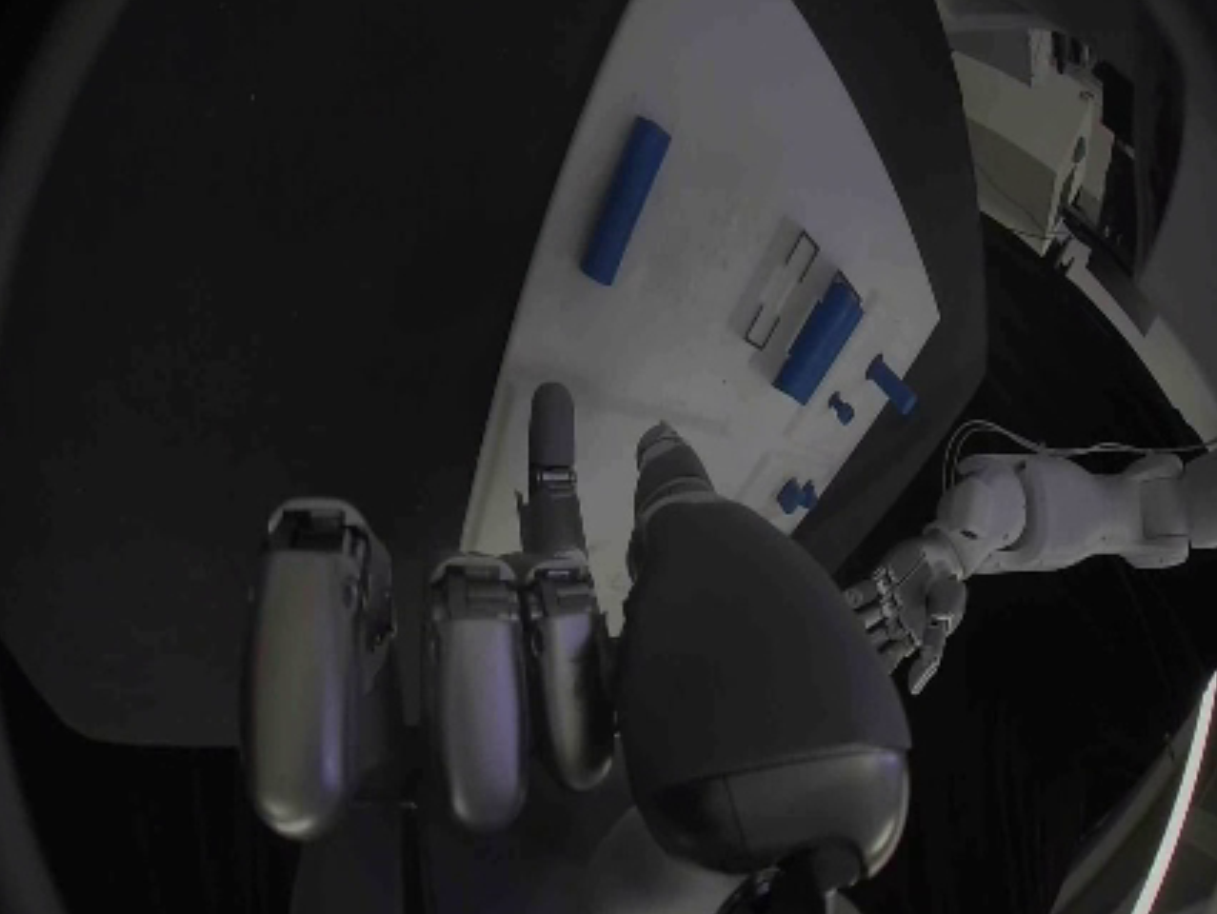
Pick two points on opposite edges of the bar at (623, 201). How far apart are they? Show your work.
Real size ≈ 5.1 cm
Endpoints: (593, 277), (654, 124)
Apparent size = √((654 − 593)² + (277 − 124)²) = 165 px
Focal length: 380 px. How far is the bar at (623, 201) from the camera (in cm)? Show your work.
Distance = focal length × real size ÷ apparent size = 380 × 5.1 ÷ 165 = 11.7 cm
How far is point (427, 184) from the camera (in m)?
0.100
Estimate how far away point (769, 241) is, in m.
0.166
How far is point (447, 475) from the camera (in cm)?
17.7
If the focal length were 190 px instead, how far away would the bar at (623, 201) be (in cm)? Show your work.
Distance = focal length × real size ÷ apparent size = 190 × 5.1 ÷ 165 = 5.9 cm
